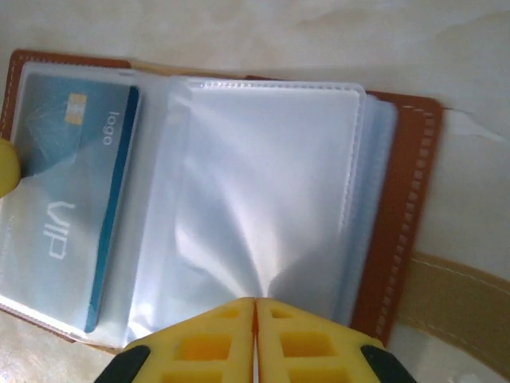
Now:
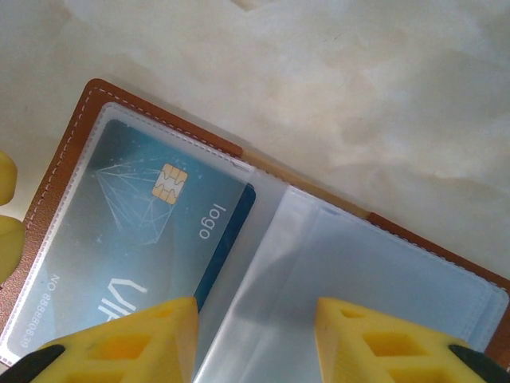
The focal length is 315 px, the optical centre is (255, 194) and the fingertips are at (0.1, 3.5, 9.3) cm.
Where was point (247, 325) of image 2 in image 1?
[162, 219]
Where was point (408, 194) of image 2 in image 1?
[284, 47]
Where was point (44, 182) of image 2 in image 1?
out of view
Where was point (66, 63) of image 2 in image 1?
out of view
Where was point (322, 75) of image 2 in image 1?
out of view
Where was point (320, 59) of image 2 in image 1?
out of view
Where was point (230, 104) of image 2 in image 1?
[116, 29]
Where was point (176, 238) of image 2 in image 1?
[88, 152]
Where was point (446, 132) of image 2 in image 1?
out of view
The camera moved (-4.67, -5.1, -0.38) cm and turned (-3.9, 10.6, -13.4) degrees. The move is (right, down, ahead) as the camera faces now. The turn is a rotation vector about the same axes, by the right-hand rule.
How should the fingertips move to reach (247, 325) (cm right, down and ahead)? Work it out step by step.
Match in image 1: (162, 219)
Lens distortion: small
With the camera's turn undone = (162, 219) rotated by (3.9, -10.6, 13.4) degrees = (94, 168)
Parallax in y = 168 − 325 = -157 px
Pixels from centre = 168 − 194 = -26 px
Depth = (focal length × move down − pixels from centre × move ahead) ÷ parallax = (315 × (-5.1) − (-26) × (-0.38)) ÷ (-157) = (-1606.5 − 9.88) ÷ (-157) = -1616.38 ÷ (-157) = 10.3 cm
Right of the camera = (x − centre x) × depth ÷ focal length = (247 − 255) × 10.3 ÷ 315 = -0.3 cm
Down from the camera = (y − centre y) × depth ÷ focal length = (325 − 194) × 10.3 ÷ 315 = 4.3 cm
From the fingertips = (right, down, depth) − fingertips = (-0.3, 4.3, 10.3) − (0.1, 3.5, 9.3) = (-0.4, 0.8, 1.0) cm
Between the fingers? maybe
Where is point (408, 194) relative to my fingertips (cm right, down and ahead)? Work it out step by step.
Match in image 1: (284, 47)
Lens distortion: small
With the camera's turn undone = (284, 47) rotated by (3.9, -10.6, 13.4) degrees = (263, 26)
Parallax in y = 26 − 194 = -168 px
Pixels from centre = 26 − 194 = -168 px
Depth = (focal length × move down − pixels from centre × move ahead) ÷ parallax = (315 × (-5.1) − (-168) × (-0.38)) ÷ (-168) = (-1606.5 − 63.84) ÷ (-168) = -1670.34 ÷ (-168) = 9.9 cm
Right of the camera = (x − centre x) × depth ÷ focal length = (408 − 255) × 9.9 ÷ 315 = 4.8 cm
Down from the camera = (y − centre y) × depth ÷ focal length = (194 − 194) × 9.9 ÷ 315 = 0.0 cm
From the fingertips = (right, down, depth) − fingertips = (4.8, 0.0, 9.9) − (0.1, 3.5, 9.3) = (4.7, -3.5, 0.6) cm
Between the fingers? no
